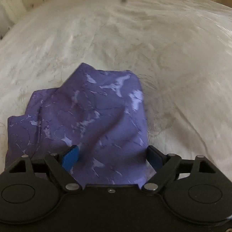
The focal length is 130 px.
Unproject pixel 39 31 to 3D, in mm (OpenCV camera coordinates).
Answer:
(-407, -462, 517)

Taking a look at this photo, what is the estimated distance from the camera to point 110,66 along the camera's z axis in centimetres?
25.6

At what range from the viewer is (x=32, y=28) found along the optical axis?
1.956 ft

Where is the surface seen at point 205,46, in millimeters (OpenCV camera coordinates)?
(152, -120, 164)

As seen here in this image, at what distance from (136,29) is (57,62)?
0.228m

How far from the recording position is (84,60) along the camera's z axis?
28.8cm

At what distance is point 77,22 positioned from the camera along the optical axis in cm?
43.1

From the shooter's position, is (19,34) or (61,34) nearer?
(61,34)

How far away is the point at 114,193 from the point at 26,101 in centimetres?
32.8

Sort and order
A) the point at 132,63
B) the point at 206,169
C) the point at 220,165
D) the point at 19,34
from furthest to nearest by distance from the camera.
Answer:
the point at 19,34
the point at 132,63
the point at 220,165
the point at 206,169

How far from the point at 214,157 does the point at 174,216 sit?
114mm

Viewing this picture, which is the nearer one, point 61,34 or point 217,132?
point 217,132

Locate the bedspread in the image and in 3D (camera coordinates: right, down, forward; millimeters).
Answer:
[182, 71], at (100, -67, 174)

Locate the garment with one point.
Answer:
(93,114)

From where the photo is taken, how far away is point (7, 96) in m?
0.318

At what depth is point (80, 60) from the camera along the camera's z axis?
0.291 meters

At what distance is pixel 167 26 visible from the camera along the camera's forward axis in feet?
0.762

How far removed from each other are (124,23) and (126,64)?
0.198 meters

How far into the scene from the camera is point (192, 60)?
169mm
